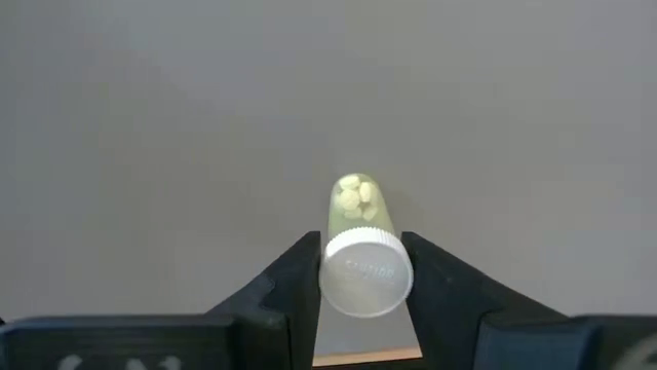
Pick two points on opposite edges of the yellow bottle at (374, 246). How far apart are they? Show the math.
True size: about 2.1 cm
Endpoints: (328, 241), (406, 251)
Size in the image = sqrt((406 - 328)^2 + (251 - 241)^2) = 79 px
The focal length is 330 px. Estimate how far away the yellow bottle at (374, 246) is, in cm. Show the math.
Depth = focal length * true size / size in the image = 330 * 2.1 / 79 = 8.8 cm
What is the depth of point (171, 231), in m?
0.17
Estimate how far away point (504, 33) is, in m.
0.13
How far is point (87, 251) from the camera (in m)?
0.17
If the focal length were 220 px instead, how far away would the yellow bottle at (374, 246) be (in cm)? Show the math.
Depth = focal length * true size / size in the image = 220 * 2.1 / 79 = 5.8 cm
